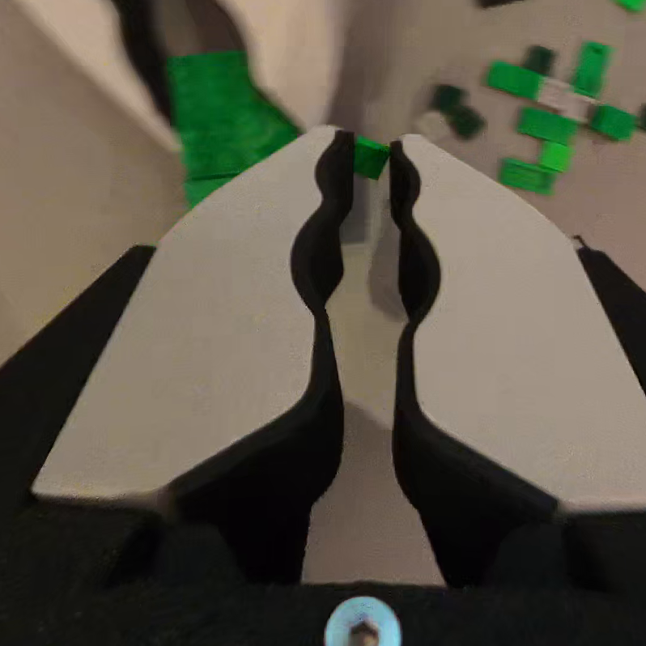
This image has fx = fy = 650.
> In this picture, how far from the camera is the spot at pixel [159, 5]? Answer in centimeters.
Estimated at 20.0 cm.
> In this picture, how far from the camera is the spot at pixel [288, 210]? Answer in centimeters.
Estimated at 10.1 cm.
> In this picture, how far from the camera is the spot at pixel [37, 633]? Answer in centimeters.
Estimated at 5.7 cm.
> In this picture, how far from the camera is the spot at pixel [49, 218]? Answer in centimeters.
Estimated at 22.1 cm.
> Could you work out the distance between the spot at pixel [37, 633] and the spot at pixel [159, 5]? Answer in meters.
The distance is about 0.194 m.
